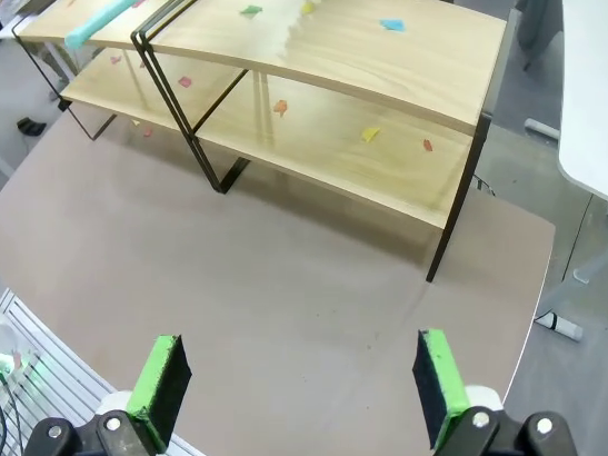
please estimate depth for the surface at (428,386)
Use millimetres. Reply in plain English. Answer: In camera coordinates, the surface at (428,386) has a depth of 111 millimetres.
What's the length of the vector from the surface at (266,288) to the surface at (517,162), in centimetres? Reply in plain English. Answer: From the surface at (266,288) to the surface at (517,162) it is 162.3 centimetres.
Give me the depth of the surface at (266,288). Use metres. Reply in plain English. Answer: The range from the camera to the surface at (266,288) is 0.634 metres.
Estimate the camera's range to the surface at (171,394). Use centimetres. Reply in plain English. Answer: The camera is separated from the surface at (171,394) by 11.3 centimetres.
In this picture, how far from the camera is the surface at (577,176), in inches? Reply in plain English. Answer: The surface at (577,176) is at a depth of 26.0 inches.
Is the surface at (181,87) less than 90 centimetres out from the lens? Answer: Yes.
